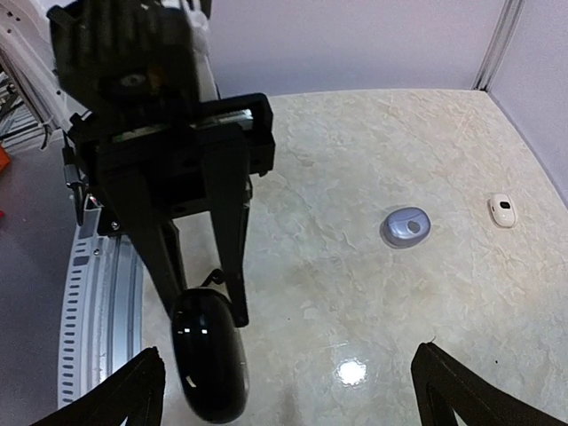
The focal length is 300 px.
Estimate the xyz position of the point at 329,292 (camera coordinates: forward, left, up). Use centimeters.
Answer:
(33.7, -5.1, -9.2)

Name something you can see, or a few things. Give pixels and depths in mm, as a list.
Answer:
- grey-blue oval case (406, 227): 351 mm

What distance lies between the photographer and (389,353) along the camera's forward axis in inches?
11.58

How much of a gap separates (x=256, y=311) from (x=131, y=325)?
6.09 inches

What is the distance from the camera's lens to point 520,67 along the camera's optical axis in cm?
46.3

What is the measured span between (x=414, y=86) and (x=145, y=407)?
72.8 centimetres

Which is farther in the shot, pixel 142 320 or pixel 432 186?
pixel 432 186

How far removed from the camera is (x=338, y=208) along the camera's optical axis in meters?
0.398

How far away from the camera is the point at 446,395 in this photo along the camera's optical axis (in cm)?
6.9

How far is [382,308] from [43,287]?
0.466 m

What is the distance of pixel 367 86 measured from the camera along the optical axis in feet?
1.991

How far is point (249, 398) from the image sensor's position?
10.75 inches

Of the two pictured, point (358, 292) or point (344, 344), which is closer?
point (344, 344)

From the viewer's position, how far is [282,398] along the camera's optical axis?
0.274m

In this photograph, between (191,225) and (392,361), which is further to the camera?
(191,225)

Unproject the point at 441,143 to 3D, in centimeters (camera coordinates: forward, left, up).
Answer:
(46.6, -26.9, 11.8)

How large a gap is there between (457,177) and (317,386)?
1.206 feet

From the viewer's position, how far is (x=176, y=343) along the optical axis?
0.095 metres
